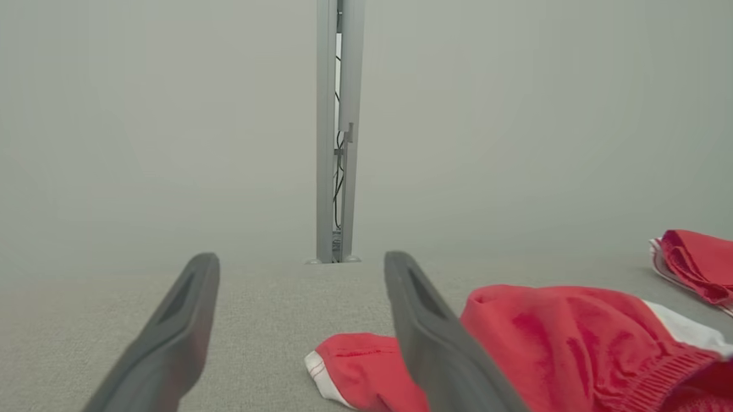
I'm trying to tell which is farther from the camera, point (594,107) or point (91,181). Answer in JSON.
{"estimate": "point (594,107)"}
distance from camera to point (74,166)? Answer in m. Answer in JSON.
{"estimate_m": 0.649}
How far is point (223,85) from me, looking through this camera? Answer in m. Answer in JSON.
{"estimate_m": 0.670}
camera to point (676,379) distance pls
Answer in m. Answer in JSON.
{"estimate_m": 0.193}
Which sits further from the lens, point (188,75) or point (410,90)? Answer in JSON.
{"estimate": "point (410,90)"}
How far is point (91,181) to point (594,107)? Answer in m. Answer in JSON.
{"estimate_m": 0.905}
